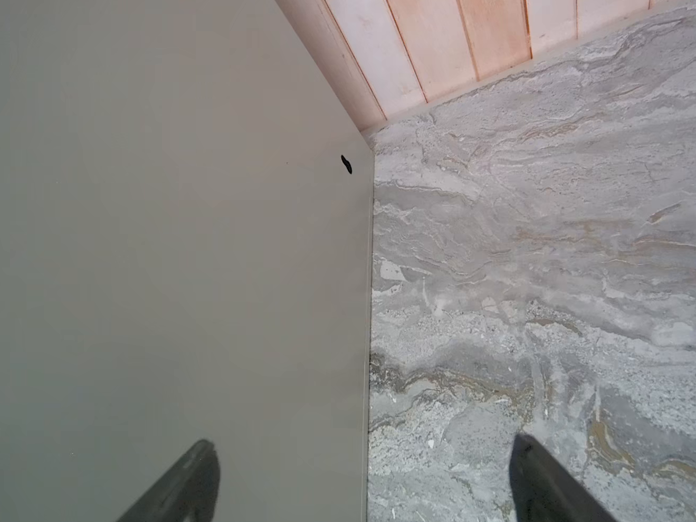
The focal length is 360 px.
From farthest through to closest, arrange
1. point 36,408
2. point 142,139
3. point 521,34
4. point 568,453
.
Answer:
point 521,34 → point 568,453 → point 142,139 → point 36,408

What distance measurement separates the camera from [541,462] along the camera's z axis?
0.258ft

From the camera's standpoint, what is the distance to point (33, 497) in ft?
0.400

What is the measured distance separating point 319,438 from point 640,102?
400mm

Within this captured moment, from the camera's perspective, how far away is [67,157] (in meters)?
0.152

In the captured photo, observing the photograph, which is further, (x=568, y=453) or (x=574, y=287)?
(x=574, y=287)

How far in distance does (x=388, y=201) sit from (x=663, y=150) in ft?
0.857

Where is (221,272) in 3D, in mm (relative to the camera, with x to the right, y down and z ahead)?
(-75, 6, 212)

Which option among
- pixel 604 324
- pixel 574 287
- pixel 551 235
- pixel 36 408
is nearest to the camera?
pixel 36 408

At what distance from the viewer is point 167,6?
21.6 cm

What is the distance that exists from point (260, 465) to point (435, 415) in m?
0.155

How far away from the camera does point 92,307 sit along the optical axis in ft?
0.487

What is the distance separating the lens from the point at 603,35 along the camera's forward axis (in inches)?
14.75

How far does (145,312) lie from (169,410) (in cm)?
4.5

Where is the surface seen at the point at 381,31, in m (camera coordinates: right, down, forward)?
(0.042, -0.268, 0.436)

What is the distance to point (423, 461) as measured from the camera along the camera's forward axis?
11.42 inches

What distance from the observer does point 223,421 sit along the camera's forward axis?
193 mm

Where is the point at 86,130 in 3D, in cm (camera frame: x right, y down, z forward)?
(-11.6, -5.5, 16.0)

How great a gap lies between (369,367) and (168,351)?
214mm

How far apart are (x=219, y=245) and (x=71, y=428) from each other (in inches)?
4.24

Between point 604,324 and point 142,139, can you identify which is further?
point 604,324

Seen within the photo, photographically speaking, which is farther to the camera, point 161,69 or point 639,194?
point 639,194

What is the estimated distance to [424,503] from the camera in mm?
277
